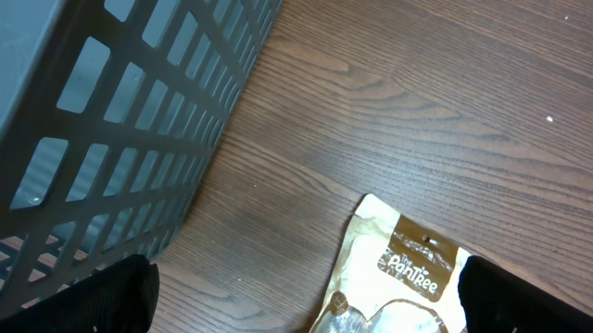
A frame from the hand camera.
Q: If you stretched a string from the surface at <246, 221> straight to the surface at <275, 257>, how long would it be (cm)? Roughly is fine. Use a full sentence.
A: The surface at <275, 257> lies at a distance from the surface at <246, 221> of about 5 cm.
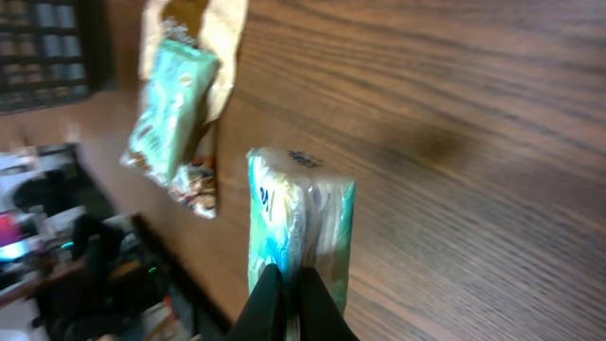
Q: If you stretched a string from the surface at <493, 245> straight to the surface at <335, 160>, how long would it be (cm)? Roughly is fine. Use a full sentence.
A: The surface at <335, 160> lies at a distance from the surface at <493, 245> of about 10 cm.
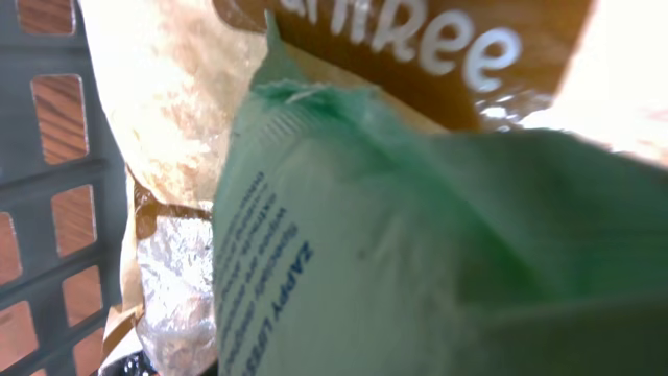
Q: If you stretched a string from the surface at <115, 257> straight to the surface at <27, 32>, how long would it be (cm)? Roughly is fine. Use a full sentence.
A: The surface at <27, 32> lies at a distance from the surface at <115, 257> of about 8 cm.
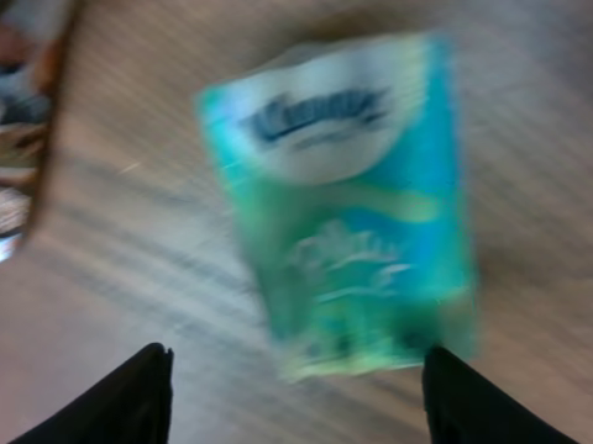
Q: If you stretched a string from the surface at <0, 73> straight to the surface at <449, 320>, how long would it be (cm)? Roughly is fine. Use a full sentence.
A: The surface at <449, 320> lies at a distance from the surface at <0, 73> of about 12 cm.
